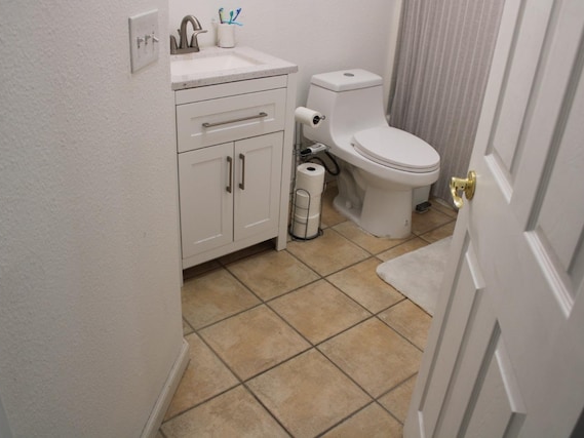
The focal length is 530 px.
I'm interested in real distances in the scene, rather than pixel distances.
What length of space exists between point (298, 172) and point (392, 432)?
1307 millimetres

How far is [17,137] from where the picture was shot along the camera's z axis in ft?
2.42

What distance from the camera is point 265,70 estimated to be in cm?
209

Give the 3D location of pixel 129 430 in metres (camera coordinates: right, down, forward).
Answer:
(-0.42, 0.54, 1.38)

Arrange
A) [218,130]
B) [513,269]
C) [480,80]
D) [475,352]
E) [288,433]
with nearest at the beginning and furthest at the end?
1. [513,269]
2. [475,352]
3. [288,433]
4. [218,130]
5. [480,80]

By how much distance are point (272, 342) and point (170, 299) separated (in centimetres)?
54

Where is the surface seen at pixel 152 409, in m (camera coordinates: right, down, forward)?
(-0.41, 0.56, 1.56)

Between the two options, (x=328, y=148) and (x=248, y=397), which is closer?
(x=248, y=397)

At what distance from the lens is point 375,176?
2571 millimetres

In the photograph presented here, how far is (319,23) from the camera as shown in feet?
8.96

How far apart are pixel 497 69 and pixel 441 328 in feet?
2.11

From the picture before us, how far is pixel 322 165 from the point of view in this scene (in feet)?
9.50

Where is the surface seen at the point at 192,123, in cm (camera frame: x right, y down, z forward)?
(-37, -36, 199)

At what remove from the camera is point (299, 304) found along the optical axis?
2215 mm

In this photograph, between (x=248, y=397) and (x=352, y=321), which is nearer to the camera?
(x=248, y=397)

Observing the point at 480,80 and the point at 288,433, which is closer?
the point at 288,433

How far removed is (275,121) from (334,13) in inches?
34.9

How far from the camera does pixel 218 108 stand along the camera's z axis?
2026 millimetres

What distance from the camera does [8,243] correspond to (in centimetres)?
74

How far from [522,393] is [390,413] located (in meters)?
0.99

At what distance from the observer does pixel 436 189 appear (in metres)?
3.10

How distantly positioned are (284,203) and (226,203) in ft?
1.09

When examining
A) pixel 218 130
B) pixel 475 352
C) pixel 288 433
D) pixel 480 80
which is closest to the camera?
pixel 475 352
